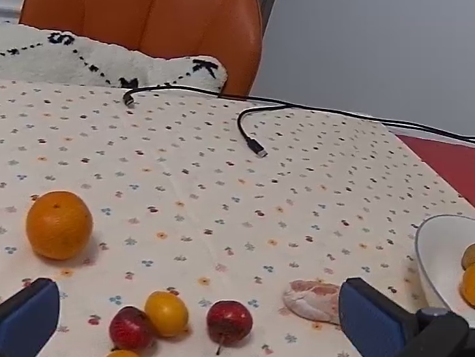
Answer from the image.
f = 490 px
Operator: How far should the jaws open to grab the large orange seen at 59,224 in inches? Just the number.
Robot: 1.6
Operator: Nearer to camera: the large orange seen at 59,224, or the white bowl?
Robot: large orange
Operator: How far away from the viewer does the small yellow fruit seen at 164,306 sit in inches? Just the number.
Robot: 10.2
